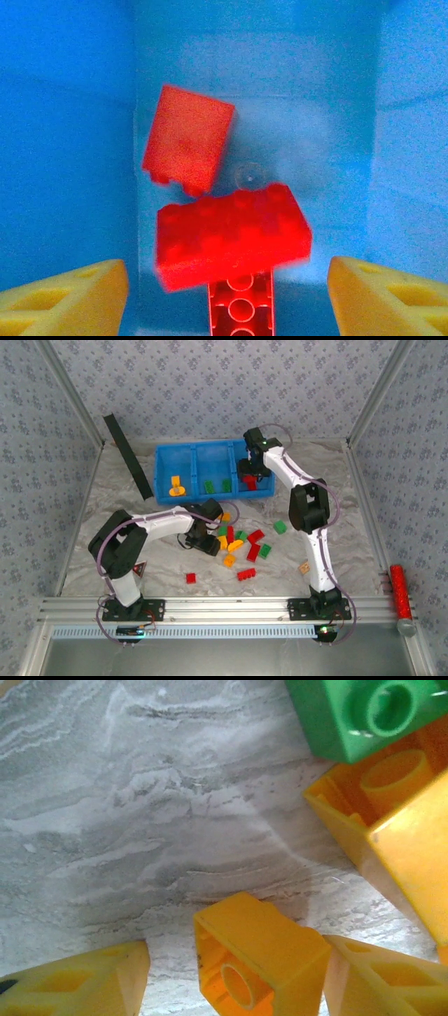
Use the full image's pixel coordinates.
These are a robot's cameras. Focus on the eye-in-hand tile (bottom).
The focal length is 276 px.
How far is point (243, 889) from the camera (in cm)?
8.6
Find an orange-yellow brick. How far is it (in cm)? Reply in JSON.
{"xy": [258, 960], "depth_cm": 6.1}
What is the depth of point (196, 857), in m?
0.08
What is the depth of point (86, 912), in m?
0.08
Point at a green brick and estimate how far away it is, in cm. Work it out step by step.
Location: (350, 715)
Opposite edges: (299, 722), (431, 722)
Span in the image = 431 - 299 = 132 px
Physical span ≈ 2.6 cm
Distance = focal length * physical span / span in the image = 276 * 2.6 / 132 = 5.4 cm
